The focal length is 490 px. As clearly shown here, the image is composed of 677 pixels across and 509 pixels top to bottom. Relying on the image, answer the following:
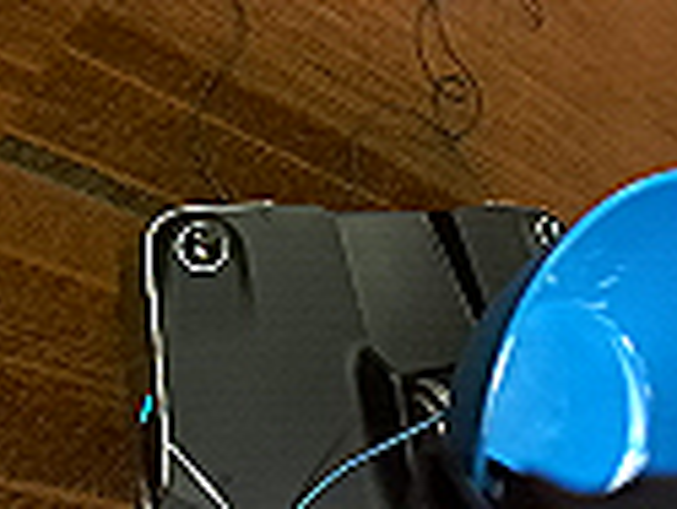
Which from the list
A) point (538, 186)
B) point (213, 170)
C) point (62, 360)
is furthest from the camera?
point (538, 186)

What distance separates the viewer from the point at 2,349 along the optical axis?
68.1cm

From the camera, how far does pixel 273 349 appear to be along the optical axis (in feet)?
1.682

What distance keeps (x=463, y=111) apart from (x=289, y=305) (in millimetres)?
860

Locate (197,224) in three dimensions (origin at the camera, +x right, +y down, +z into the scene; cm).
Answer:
(-14.8, -3.2, 53.0)

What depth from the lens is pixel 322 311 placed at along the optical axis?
1.809 feet

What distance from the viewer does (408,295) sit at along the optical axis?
63.5 centimetres

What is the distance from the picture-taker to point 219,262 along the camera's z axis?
1.728 feet

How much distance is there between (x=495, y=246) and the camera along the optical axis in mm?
713

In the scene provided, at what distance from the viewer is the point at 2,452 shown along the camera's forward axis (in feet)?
2.121

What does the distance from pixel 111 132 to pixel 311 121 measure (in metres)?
0.369

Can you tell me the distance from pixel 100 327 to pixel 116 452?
0.174 meters

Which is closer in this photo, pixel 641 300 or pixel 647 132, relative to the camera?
pixel 641 300

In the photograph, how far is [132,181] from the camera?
2.693ft

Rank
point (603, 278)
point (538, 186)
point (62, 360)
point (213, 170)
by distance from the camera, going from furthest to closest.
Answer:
1. point (538, 186)
2. point (213, 170)
3. point (62, 360)
4. point (603, 278)

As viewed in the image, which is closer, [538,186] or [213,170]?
[213,170]

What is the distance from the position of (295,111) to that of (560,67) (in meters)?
0.899

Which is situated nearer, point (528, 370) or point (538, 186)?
point (528, 370)

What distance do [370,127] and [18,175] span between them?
645 millimetres

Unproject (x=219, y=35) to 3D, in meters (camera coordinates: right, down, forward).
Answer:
(-0.232, -0.431, 0.981)

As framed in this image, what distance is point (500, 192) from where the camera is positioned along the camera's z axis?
1.170m

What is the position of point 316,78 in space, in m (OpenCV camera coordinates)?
(-0.044, -0.373, 1.047)

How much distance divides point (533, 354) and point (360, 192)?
0.834 m
